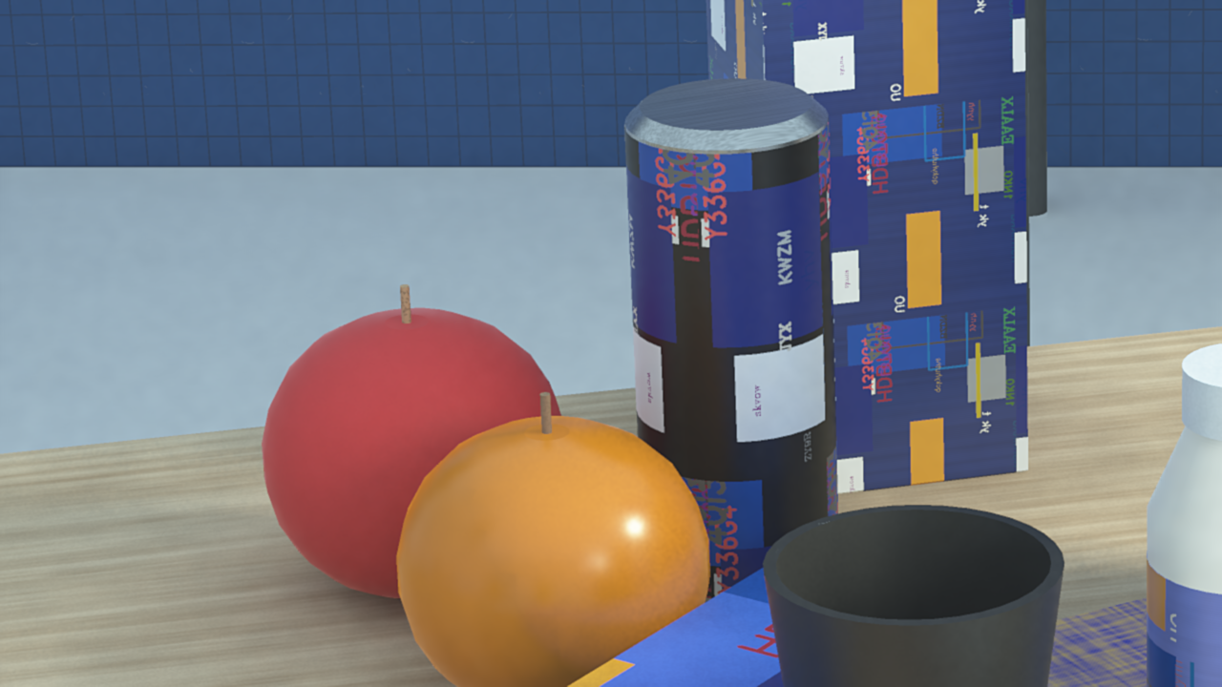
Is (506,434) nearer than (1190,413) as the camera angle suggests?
No

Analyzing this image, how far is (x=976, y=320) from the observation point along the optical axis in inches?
47.29

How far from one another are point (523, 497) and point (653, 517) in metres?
0.033

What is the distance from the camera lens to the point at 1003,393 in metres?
1.211

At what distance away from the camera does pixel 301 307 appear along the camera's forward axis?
317.0 centimetres

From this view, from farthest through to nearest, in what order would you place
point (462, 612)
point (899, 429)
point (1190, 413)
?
point (899, 429), point (462, 612), point (1190, 413)

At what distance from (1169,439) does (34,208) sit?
2263 millimetres

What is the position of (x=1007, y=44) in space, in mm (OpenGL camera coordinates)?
(109, 82, -1175)

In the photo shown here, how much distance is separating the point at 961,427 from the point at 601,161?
7.369 ft

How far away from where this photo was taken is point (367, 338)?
1133 millimetres

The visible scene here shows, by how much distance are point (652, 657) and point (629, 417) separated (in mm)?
244

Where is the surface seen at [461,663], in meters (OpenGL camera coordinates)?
(-0.037, -0.079, -1.058)

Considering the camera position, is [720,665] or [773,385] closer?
[720,665]

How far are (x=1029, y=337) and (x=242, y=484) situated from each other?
1745 mm

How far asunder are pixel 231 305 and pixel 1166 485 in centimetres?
224.0

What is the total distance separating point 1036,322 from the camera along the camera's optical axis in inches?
121.17

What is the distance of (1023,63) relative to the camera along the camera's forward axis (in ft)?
3.865

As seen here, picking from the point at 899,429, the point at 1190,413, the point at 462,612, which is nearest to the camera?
the point at 1190,413

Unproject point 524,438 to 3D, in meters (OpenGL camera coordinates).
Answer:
(-0.021, -0.024, -1.065)

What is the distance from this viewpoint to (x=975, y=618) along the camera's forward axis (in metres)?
0.939

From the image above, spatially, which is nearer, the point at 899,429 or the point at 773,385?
the point at 773,385

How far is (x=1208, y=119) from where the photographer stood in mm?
3373

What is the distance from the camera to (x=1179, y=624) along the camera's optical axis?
97.8 centimetres
